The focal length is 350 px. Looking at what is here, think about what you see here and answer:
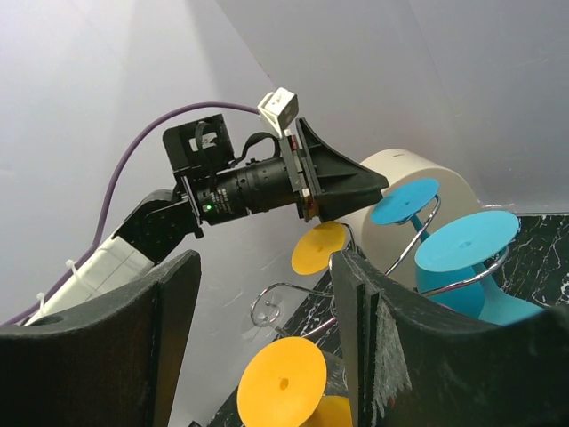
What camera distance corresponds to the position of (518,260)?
62.6 centimetres

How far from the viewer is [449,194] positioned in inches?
24.35

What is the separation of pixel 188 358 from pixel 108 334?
2.730 ft

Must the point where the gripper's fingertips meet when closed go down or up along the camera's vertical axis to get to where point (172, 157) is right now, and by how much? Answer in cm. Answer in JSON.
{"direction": "up", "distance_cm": 7.8}

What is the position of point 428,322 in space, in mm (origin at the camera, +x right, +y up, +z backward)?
(29, -21, -70)

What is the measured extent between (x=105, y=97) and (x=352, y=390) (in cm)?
80.4

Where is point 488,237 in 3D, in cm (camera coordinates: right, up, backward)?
(13.7, -1.4, -23.4)

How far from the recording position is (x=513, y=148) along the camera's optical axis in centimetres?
65.8

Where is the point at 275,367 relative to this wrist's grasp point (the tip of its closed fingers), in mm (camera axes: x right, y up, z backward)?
(0, -101, -122)

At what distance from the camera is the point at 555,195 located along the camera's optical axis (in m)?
0.661

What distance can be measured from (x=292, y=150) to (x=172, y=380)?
296 mm

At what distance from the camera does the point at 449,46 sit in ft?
2.020

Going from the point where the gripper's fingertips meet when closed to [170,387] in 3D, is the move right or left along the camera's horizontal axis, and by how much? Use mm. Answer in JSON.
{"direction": "left", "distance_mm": 27}

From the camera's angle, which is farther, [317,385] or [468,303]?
[468,303]

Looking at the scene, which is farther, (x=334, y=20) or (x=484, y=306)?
(x=334, y=20)

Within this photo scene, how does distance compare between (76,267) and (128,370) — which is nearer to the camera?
(128,370)

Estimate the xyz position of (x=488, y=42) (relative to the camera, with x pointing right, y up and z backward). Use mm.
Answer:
(336, 288, -571)

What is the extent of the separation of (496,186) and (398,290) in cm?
76.8

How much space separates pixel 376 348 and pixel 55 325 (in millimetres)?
71

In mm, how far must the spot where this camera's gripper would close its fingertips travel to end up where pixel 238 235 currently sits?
746

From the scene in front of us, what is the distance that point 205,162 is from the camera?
36.7 cm

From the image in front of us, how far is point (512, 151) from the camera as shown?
66.4cm

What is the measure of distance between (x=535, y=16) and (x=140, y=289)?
66.2cm

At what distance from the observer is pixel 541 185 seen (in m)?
0.667

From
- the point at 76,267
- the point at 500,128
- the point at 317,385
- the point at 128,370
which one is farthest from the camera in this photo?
the point at 500,128

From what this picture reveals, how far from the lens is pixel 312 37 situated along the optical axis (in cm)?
78.6

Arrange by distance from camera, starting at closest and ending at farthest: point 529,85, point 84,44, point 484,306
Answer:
point 484,306 < point 529,85 < point 84,44
